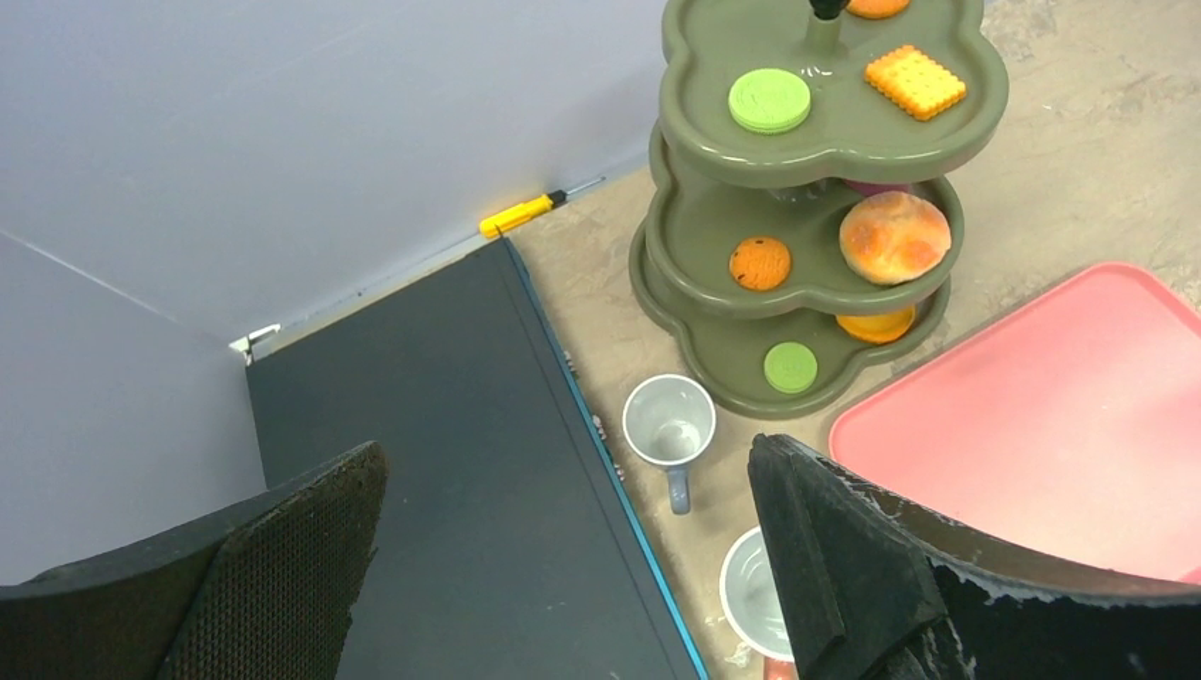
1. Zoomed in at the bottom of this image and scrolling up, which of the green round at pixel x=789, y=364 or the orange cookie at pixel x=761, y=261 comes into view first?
the green round
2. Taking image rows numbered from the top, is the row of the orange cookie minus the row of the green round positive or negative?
negative
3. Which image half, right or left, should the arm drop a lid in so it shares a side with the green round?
right
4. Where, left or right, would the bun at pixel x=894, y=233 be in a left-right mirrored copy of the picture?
left
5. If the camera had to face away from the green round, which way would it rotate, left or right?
left
